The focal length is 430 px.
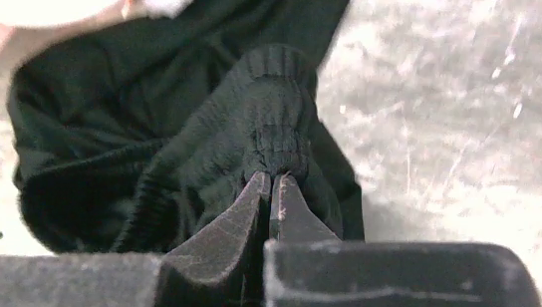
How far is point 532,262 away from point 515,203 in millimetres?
42

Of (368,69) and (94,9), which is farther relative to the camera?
(368,69)

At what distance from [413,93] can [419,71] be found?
0.018 m

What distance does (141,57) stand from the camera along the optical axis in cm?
34.7

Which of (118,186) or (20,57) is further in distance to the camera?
(20,57)

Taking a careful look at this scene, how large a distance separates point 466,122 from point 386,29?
0.095 m

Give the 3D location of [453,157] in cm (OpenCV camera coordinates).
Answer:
(13.7, 0.3, 31.6)

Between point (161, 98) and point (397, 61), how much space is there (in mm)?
191

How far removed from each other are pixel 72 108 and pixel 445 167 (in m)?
0.298

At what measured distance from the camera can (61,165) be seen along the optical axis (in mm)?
303

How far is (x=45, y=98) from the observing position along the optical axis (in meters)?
0.349

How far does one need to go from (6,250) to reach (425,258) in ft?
1.453

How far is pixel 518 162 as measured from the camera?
1.003 feet

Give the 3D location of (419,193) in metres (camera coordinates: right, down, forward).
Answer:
(0.112, 0.030, 0.320)

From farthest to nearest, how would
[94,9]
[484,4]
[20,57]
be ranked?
[20,57] > [484,4] > [94,9]

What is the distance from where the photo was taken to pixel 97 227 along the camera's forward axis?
325 millimetres

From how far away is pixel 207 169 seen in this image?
20.3 centimetres

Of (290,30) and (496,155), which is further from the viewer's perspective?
(290,30)

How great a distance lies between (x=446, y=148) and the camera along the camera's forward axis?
31.8 cm

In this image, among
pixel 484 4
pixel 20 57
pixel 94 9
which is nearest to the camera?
pixel 94 9

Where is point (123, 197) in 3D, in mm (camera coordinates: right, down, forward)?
(-111, 33, 332)

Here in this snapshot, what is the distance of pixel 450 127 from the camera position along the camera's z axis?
318mm

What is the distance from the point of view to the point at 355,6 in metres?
0.342
